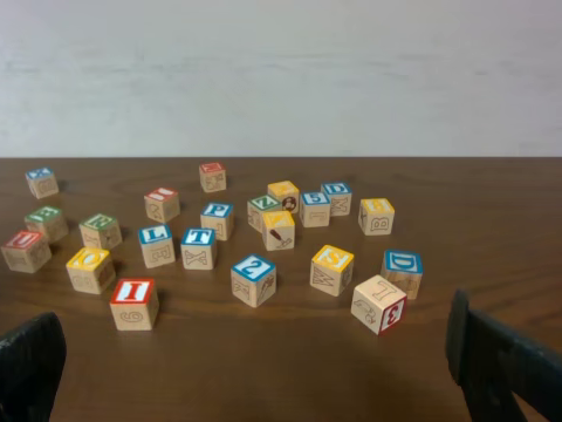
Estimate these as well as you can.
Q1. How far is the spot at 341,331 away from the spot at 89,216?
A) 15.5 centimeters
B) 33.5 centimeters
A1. B

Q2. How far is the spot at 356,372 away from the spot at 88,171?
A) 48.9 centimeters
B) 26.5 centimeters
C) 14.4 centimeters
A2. A

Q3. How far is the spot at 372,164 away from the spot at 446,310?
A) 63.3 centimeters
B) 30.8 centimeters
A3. B

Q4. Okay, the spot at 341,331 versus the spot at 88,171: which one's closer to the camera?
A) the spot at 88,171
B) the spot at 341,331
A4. B

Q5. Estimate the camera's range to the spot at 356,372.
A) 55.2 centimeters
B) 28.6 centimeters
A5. B

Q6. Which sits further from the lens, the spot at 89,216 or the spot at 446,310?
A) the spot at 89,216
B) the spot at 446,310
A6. A

